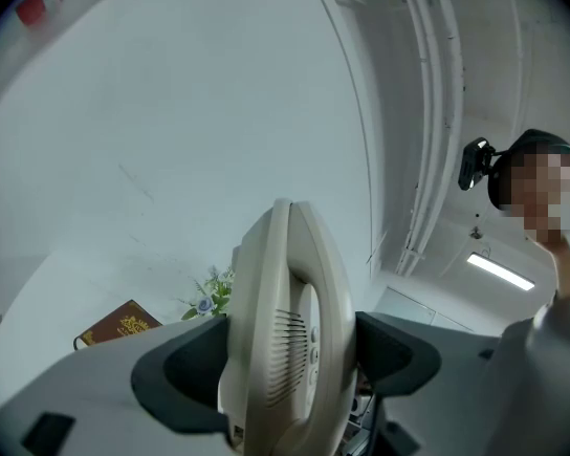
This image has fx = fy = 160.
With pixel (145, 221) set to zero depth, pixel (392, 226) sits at 205 cm.
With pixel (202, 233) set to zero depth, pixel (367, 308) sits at 210 cm.
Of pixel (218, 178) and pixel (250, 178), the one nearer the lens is pixel (218, 178).
